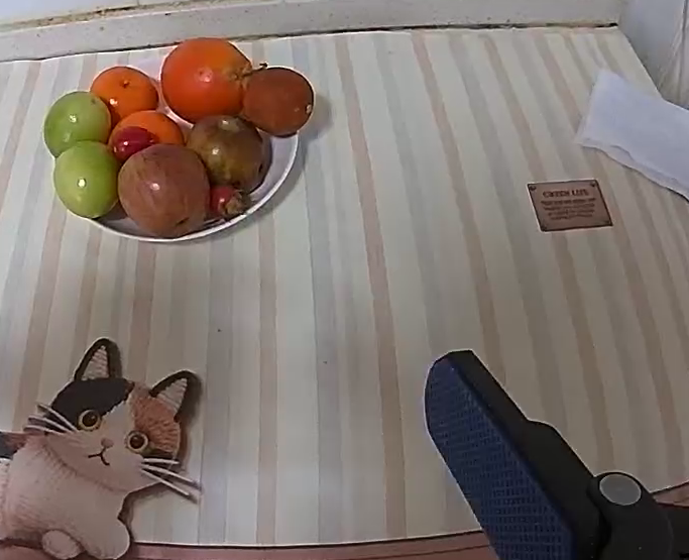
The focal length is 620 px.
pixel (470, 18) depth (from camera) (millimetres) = 608
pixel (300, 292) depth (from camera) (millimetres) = 462
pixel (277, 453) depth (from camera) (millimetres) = 403
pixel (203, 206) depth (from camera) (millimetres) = 426
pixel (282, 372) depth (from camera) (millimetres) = 431
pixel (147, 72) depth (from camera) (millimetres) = 544
